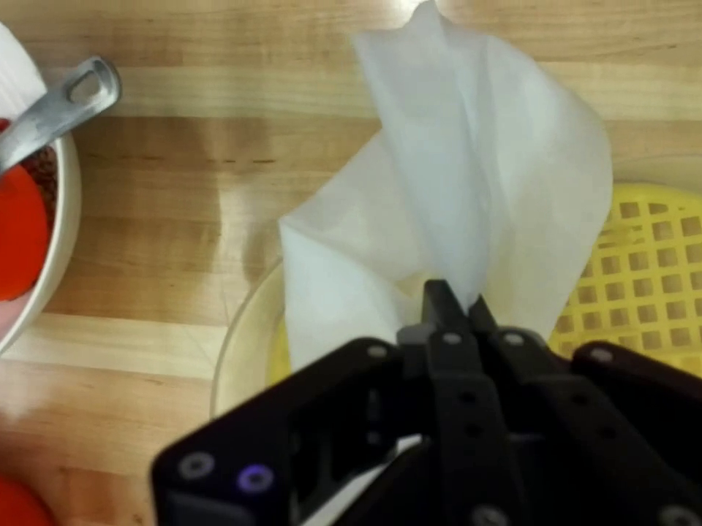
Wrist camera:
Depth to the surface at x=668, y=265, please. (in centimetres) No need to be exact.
Approximately 22 cm.
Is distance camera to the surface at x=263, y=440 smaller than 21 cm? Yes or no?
Yes.
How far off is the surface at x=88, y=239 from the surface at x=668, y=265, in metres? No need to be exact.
Roughly 0.27 m.
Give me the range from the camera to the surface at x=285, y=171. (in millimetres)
Its depth is about 263 mm.
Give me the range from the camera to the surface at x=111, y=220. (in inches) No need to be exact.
That's 11 in.
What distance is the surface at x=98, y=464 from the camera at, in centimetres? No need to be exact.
It's 28 cm away.
